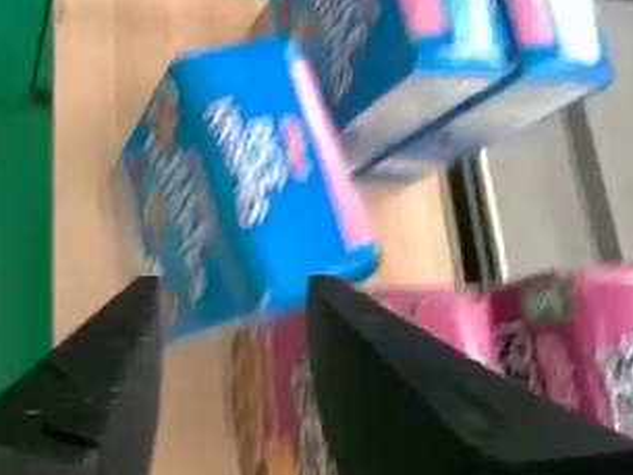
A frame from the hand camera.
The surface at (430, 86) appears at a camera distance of 23.0 cm.
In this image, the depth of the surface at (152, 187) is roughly 22.6 cm.
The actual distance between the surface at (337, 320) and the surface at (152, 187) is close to 14.8 cm.
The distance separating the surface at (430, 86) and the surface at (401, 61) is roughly 1.4 cm.
